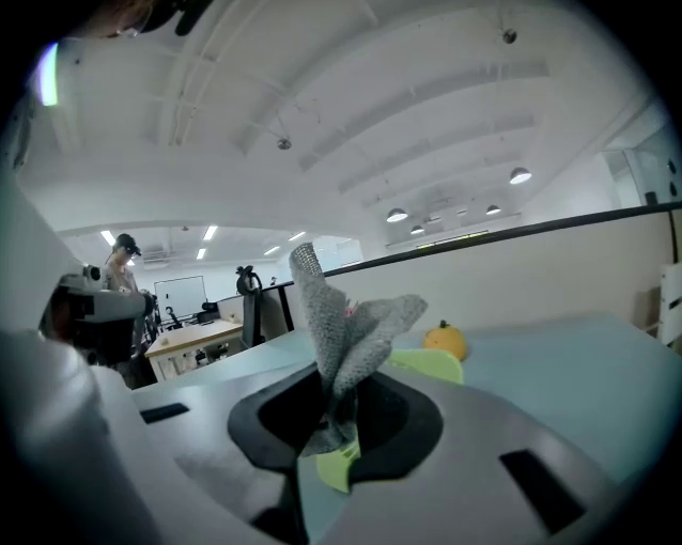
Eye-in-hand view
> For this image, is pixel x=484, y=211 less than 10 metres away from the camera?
yes
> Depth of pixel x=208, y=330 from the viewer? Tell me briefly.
From the lens, pixel x=208, y=330 is about 1.12 metres away.
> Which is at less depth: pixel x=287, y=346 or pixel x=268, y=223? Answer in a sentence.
Between pixel x=287, y=346 and pixel x=268, y=223, the one closer to the camera is pixel x=287, y=346.
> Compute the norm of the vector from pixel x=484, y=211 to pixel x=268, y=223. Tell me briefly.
The Euclidean distance from pixel x=484, y=211 to pixel x=268, y=223 measures 6.54 metres.
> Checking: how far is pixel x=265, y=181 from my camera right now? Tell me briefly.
The camera's distance to pixel x=265, y=181 comes out to 2.76 metres.
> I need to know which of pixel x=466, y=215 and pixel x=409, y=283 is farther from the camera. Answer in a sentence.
Given pixel x=466, y=215 and pixel x=409, y=283, the farther one from the lens is pixel x=466, y=215.
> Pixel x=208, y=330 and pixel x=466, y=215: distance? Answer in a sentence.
The vector from pixel x=208, y=330 to pixel x=466, y=215 has a length of 7.03 metres.
